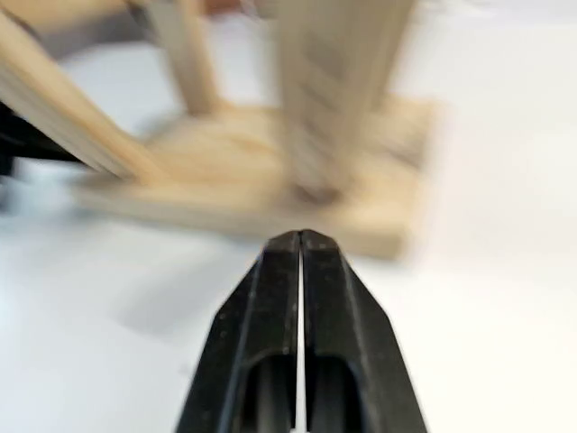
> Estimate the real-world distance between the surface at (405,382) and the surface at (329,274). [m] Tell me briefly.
Roughly 0.027m in a straight line.
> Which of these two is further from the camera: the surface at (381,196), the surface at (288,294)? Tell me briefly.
That would be the surface at (381,196).
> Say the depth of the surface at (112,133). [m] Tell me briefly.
Looks like 0.170m.
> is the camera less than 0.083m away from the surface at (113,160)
No
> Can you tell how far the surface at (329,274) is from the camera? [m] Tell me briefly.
The surface at (329,274) sits about 0.067m away.
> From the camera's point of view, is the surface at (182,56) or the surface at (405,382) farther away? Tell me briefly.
The farther one is the surface at (182,56).
